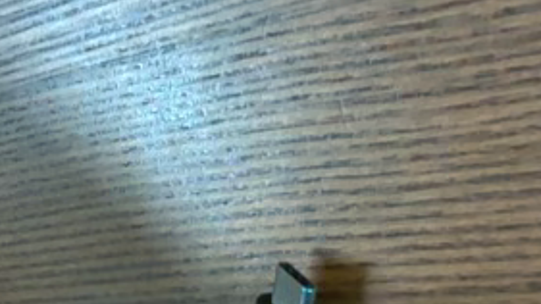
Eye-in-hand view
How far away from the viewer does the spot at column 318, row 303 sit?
0.097 metres

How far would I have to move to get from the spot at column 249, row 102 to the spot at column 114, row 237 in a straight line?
0.036 metres

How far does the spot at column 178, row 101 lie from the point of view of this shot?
0.102 metres

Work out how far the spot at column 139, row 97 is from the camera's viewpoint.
0.105 metres

